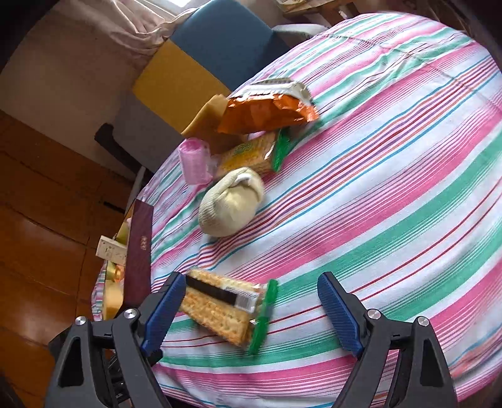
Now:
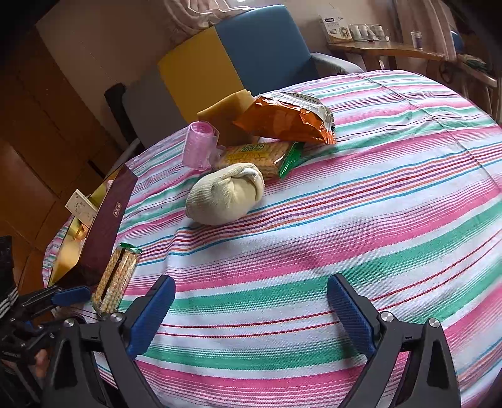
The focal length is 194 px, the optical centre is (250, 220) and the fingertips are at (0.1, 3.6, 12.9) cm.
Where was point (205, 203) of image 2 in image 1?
[213, 219]
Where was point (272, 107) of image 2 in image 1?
[244, 104]
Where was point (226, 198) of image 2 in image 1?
[228, 211]
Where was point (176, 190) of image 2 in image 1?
[190, 209]
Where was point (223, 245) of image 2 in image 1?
[241, 251]
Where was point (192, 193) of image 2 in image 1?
[200, 212]
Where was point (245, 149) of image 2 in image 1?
[237, 152]
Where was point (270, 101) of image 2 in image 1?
[241, 98]
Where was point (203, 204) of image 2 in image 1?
[212, 220]
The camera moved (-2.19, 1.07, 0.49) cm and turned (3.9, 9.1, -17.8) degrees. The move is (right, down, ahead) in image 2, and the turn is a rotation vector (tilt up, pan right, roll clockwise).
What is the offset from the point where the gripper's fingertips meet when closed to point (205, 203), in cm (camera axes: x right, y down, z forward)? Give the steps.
Match in image 1: (213, 219)
Lens distortion: small
Corrected for the turn = (213, 219) rotated by (-3.9, -9.1, 17.8) degrees = (180, 216)
Parallax in x = 180 − 205 = -25 px
Pixels from centre = 180 − 250 = -70 px
Depth = (focal length × move right − pixels from centre × move ahead) / parallax = (194 × (-2.19) − (-70) × 0.49) / (-25) = (-424.86 − (-34.3)) / (-25) = -390.56 / (-25) = 15.6 cm
Right of the camera = (x − centre x) × depth / focal length = (205 − 250) × 15.6 / 194 = -3.6 cm
Down from the camera = (y − centre y) × depth / focal length = (203 − 220) × 15.6 / 194 = -1.4 cm
From the fingertips = (right, down, depth) − fingertips = (-3.6, -1.4, 15.6) − (0.1, 3.6, 12.9) = (-3.7, -5.0, 2.7) cm
Between the fingers? no
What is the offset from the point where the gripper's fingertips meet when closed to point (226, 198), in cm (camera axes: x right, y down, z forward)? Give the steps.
Match in image 1: (228, 211)
Lens distortion: small
Corrected for the turn = (228, 211) rotated by (-3.9, -9.1, 17.8) degrees = (198, 213)
Parallax in x = 198 − 226 = -28 px
Pixels from centre = 198 − 250 = -52 px
Depth = (focal length × move right − pixels from centre × move ahead) / parallax = (194 × (-2.19) − (-52) × 0.49) / (-28) = (-424.86 − (-25.48)) / (-28) = -399.38 / (-28) = 14.3 cm
Right of the camera = (x − centre x) × depth / focal length = (226 − 250) × 14.3 / 194 = -1.8 cm
Down from the camera = (y − centre y) × depth / focal length = (198 − 220) × 14.3 / 194 = -1.6 cm
From the fingertips = (right, down, depth) − fingertips = (-1.8, -1.6, 14.3) − (0.1, 3.6, 12.9) = (-1.9, -5.2, 1.4) cm
Between the fingers? no
